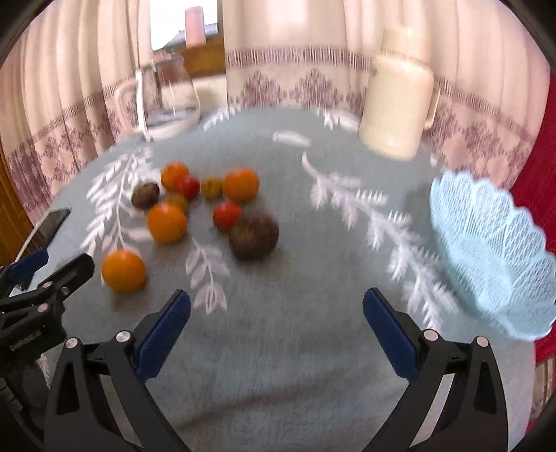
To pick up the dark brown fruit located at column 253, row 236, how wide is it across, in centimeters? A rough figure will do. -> approximately 4 cm
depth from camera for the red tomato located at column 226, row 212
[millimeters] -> approximately 194 mm
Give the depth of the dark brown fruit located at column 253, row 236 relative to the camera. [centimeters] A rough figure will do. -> approximately 17 cm
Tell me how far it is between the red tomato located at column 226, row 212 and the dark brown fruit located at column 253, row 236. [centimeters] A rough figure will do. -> approximately 4 cm
